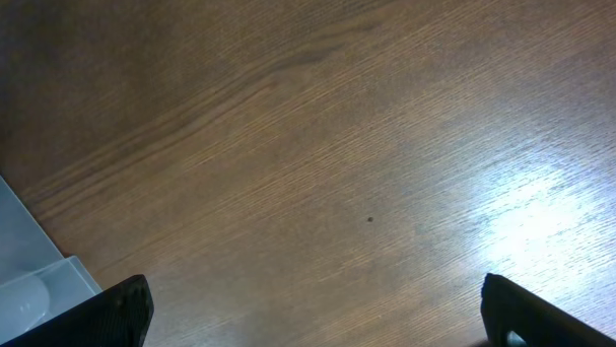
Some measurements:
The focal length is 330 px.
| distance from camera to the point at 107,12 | 28.7 cm |
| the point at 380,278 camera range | 31.5 cm |
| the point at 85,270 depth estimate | 33.6 cm |
